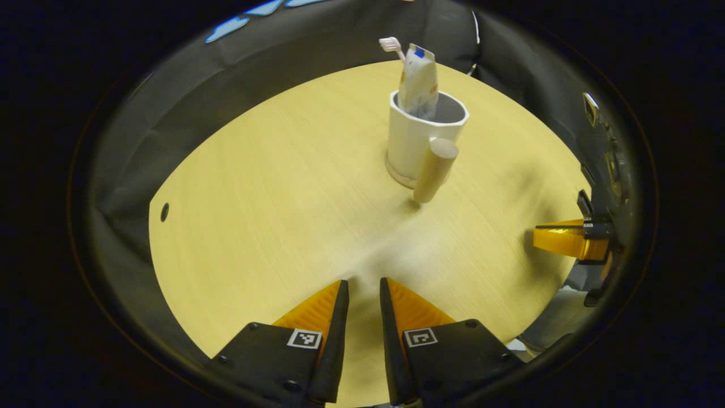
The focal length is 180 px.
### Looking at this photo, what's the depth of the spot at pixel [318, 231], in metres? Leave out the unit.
0.188

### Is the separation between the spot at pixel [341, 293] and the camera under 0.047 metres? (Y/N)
N.

